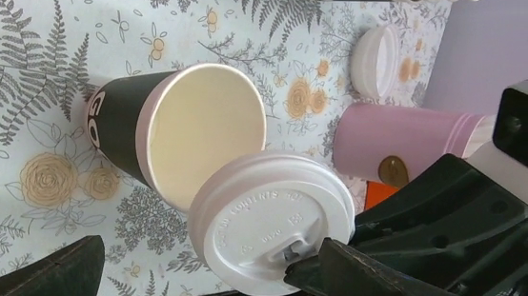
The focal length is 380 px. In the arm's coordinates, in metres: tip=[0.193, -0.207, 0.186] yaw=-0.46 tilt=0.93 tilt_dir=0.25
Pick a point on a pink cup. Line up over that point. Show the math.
Pink cup: at (385, 144)
Where the gripper would land: (45, 173)
Error right in the picture ≈ 0.377 m
Error up in the picture ≈ -0.015 m (measured parallel to the ground, though from here the point appears above the landing spot)
Picture right, in the arm's axes = (cos(yaw), sin(yaw)) = (cos(-0.46), sin(-0.46)) = (0.896, -0.444)
Picture up, in the arm's axes = (-sin(yaw), cos(yaw)) = (0.444, 0.896)
Move = error right × picture right + error up × picture up = 0.377 × (0.896, -0.444) + (-0.015) × (0.444, 0.896) = (0.331, -0.181) m
New position = tip + move = (0.193, -0.207) + (0.331, -0.181) = (0.524, -0.388) m
Length of the move = √(0.331² + (-0.181)²) = 0.377 m
Lined up already (within 0.02 m)? 0.377 ≥ 0.02, so no
